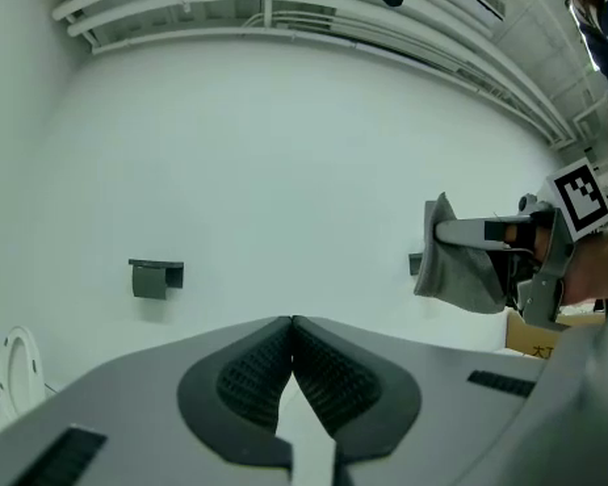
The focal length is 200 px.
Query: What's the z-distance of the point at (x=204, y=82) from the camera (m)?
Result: 0.848
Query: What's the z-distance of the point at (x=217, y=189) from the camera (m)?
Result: 0.800
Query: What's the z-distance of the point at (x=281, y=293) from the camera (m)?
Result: 0.798
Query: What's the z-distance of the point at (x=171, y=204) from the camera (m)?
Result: 0.749
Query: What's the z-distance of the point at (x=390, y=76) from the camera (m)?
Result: 1.152
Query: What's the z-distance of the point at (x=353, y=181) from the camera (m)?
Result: 0.942
